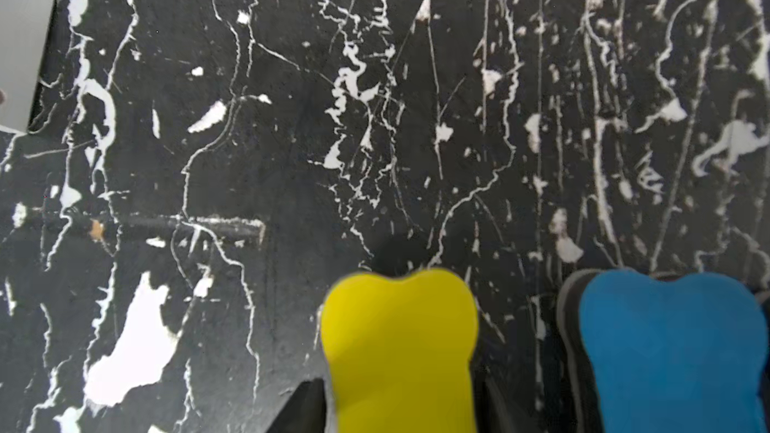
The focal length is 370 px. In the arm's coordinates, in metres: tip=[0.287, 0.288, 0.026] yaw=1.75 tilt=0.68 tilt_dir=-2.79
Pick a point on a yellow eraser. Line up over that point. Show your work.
Yellow eraser: pixel (400, 340)
Going straight down, the gripper lands at: (406, 399)
Gap right in the picture ≈ 0.000 m
Gap up in the picture ≈ 0.014 m
Picture right, in the arm's axes = (cos(yaw), sin(yaw)) = (cos(1.75), sin(1.75)) = (-0.178, 0.984)
Picture up, in the arm's axes = (-sin(yaw), cos(yaw)) = (-0.984, -0.178)
Move = gap right × picture right + gap up × picture up = 0.000 × (-0.178, 0.984) + 0.014 × (-0.984, -0.178) = (-0.014, -0.002) m
Target = tip + move = (0.287, 0.288) + (-0.014, -0.002) = (0.273, 0.286) m
Length of the move = √((-0.014)² + (-0.002)²) = 0.014 m
Lined up before the move (within 0.02 m)? 0.014 < 0.02, so yes
